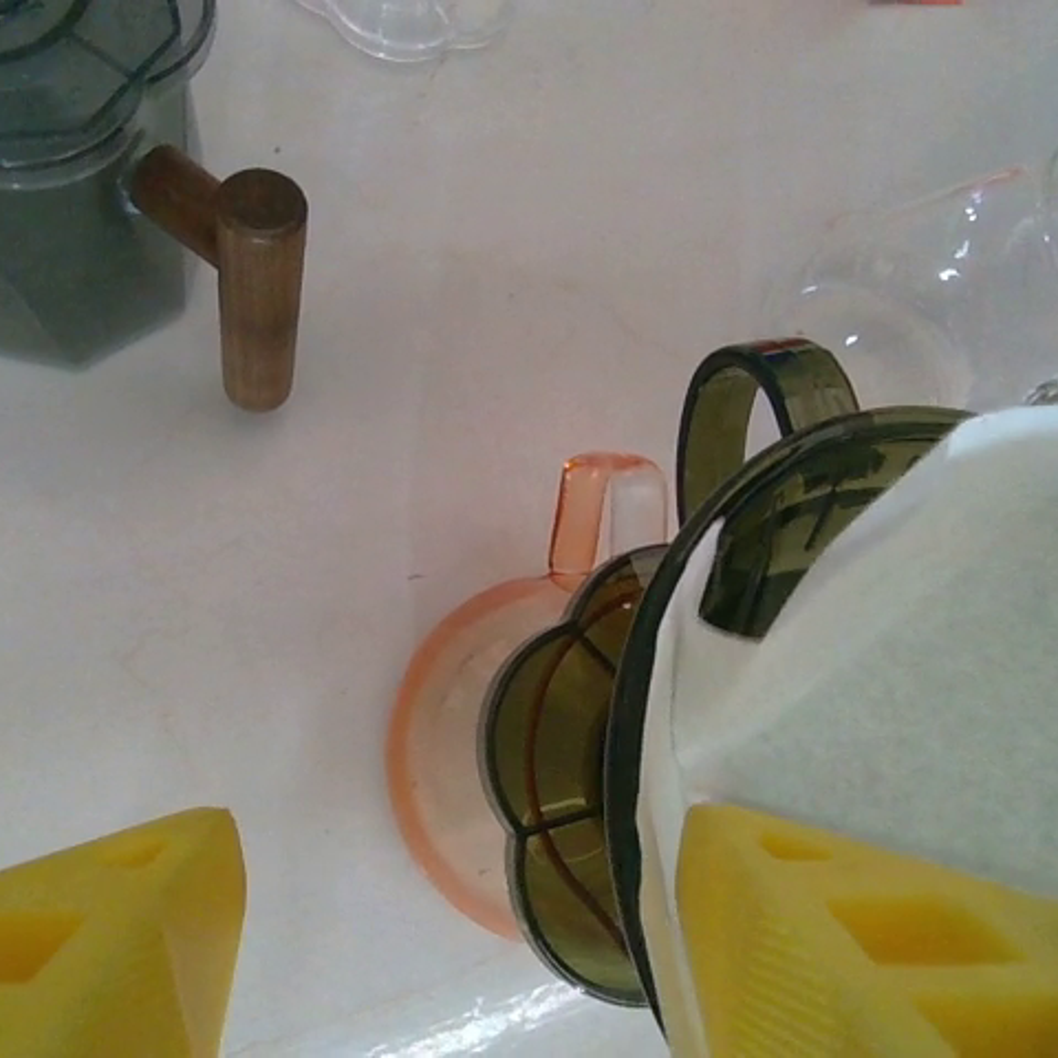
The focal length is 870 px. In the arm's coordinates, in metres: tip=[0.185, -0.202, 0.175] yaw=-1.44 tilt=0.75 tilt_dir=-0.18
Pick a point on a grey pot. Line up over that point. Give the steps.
Grey pot: pixel (5, 199)
Spot straight below the gripper: (303, 795)
Gap right in the image: about -0.074 m
Gap up in the image: about 0.122 m
Image right, in the arm's axes = (cos(yaw), sin(yaw)) = (cos(-1.44), sin(-1.44)) = (0.130, -0.991)
Image up, in the arm's axes = (-sin(yaw), cos(yaw)) = (0.991, 0.130)
Move = gap right * image right + gap up * image up = -0.074 * (0.130, -0.991) + 0.122 * (0.991, 0.130) = (0.111, 0.089) m
New position = tip + move = (0.185, -0.202) + (0.111, 0.089) = (0.296, -0.113) m
Length of the move = sqrt(0.111^2 + 0.089^2) = 0.142 m
Lined up before the move (within 0.02 m)? 0.142 >= 0.02, so no
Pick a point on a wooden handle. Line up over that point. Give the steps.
Wooden handle: pixel (258, 276)
Spot straight below the gripper: (303, 795)
Gap right in the image: about -0.022 m
Gap up in the image: about 0.113 m
Image right, in the arm's axes = (cos(yaw), sin(yaw)) = (cos(-1.44), sin(-1.44)) = (0.130, -0.991)
Image up, in the arm's axes = (-sin(yaw), cos(yaw)) = (0.991, 0.130)
Move = gap right * image right + gap up * image up = -0.022 * (0.130, -0.991) + 0.113 * (0.991, 0.130) = (0.109, 0.036) m
New position = tip + move = (0.185, -0.202) + (0.109, 0.036) = (0.294, -0.166) m
Length of the move = sqrt(0.109^2 + 0.036^2) = 0.115 m
Lined up before the move (within 0.02 m)? 0.115 >= 0.02, so no
